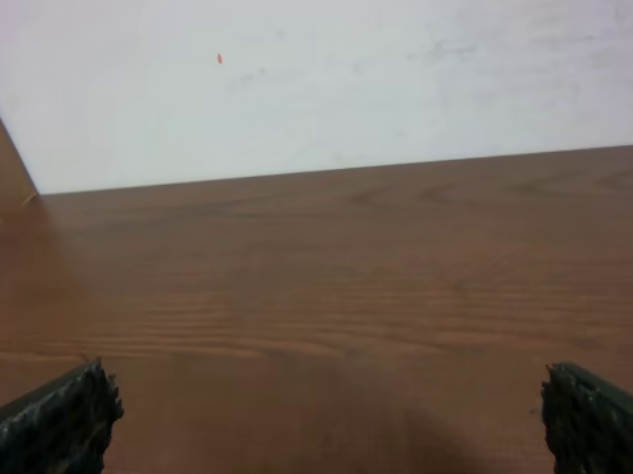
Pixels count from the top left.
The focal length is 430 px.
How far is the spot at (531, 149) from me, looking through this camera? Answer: The depth is 0.577 m.
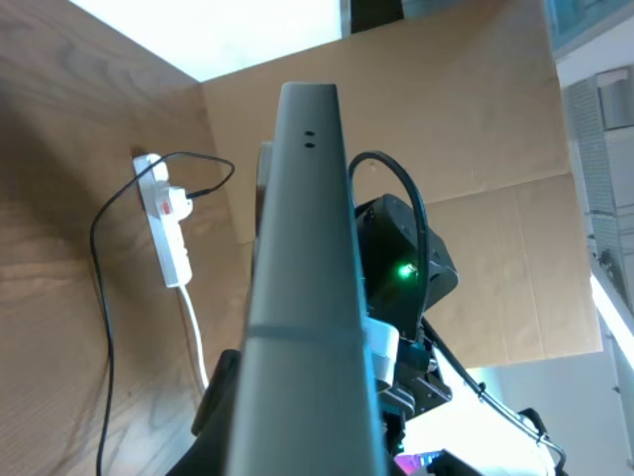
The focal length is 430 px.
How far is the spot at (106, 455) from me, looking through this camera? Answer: The depth is 0.435 m.
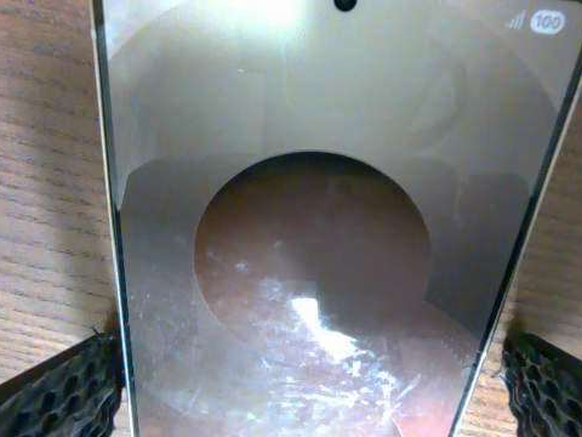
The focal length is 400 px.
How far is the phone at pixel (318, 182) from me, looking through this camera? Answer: The depth is 0.071 m.
